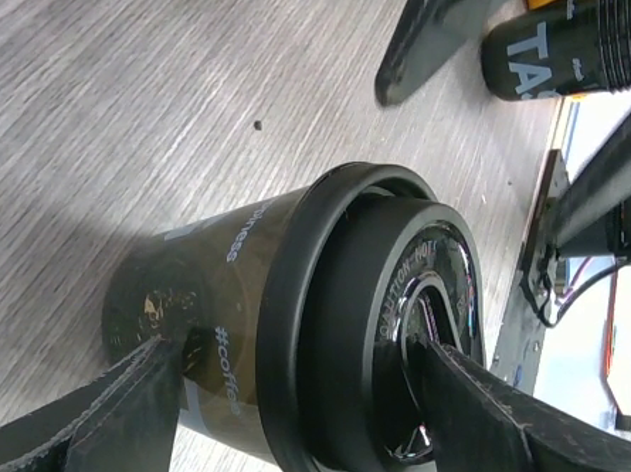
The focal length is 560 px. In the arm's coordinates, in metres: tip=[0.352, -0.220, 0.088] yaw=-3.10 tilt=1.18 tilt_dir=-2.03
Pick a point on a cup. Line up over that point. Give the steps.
Cup: at (294, 295)
Going straight down, the gripper lands at: (300, 351)
Gap right in the picture ≈ -0.028 m
Gap up in the picture ≈ 0.013 m
Picture right, in the arm's axes = (cos(yaw), sin(yaw)) = (cos(-3.10), sin(-3.10)) = (-0.999, -0.042)
Picture up, in the arm's axes = (-sin(yaw), cos(yaw)) = (0.042, -0.999)
Move = gap right × picture right + gap up × picture up = -0.028 × (-0.999, -0.042) + 0.013 × (0.042, -0.999) = (0.029, -0.012) m
Target = tip + move = (0.352, -0.220) + (0.029, -0.012) = (0.381, -0.232) m
Distance to move = √(0.029² + (-0.012)²) = 0.031 m
Lined up already (within 0.02 m)? 0.031 ≥ 0.02, so no
